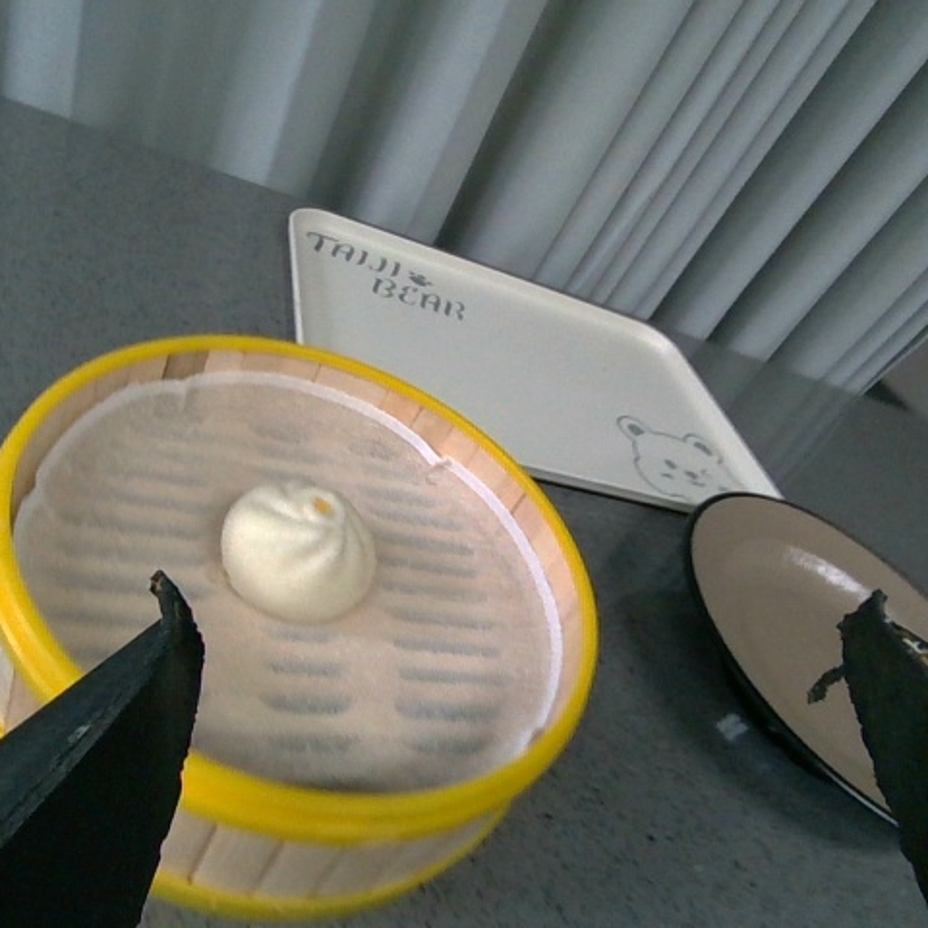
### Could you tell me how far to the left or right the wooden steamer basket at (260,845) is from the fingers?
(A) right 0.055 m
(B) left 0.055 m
(B)

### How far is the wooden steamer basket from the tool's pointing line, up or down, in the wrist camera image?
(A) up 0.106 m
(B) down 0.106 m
(B)

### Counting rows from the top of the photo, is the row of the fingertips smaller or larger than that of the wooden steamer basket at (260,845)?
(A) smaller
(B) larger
(A)

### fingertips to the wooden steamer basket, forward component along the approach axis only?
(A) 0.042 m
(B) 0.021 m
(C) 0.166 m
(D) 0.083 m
(A)

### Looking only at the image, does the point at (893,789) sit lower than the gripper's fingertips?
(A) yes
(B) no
(A)

